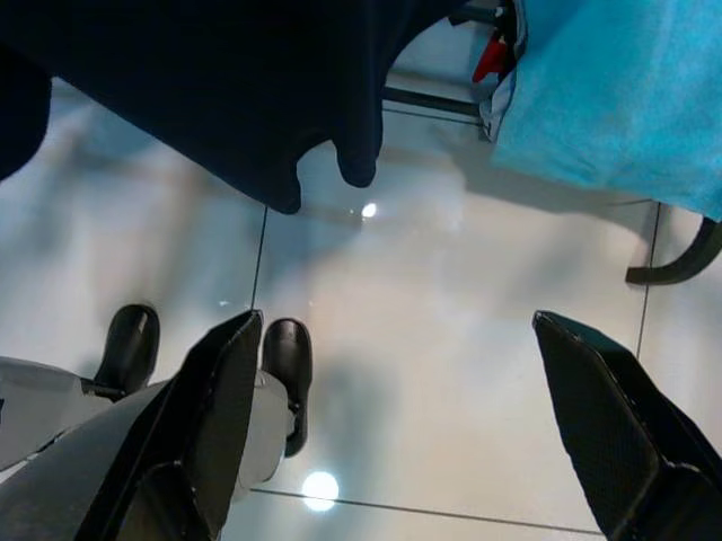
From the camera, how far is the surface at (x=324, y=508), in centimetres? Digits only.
64.5

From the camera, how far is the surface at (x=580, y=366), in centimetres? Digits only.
9.4

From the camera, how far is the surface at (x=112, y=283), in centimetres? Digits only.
63.0

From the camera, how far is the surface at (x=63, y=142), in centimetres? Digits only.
63.3

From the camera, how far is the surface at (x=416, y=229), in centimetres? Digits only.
65.1

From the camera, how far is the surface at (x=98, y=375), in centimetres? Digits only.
60.2

